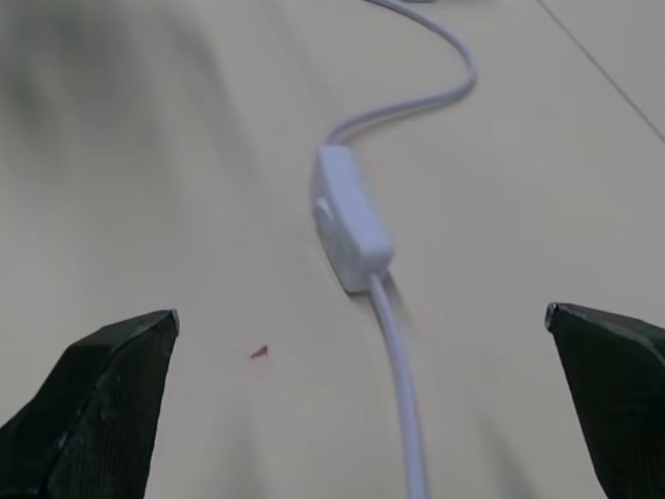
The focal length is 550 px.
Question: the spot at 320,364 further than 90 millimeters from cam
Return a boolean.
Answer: true

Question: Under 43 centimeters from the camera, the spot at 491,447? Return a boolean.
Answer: true

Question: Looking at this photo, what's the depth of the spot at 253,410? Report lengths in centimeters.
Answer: 16.9 centimeters

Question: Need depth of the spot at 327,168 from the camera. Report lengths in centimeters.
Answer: 21.0 centimeters

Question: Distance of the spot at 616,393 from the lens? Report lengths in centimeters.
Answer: 8.0 centimeters

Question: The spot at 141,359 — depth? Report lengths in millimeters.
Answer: 81 millimeters

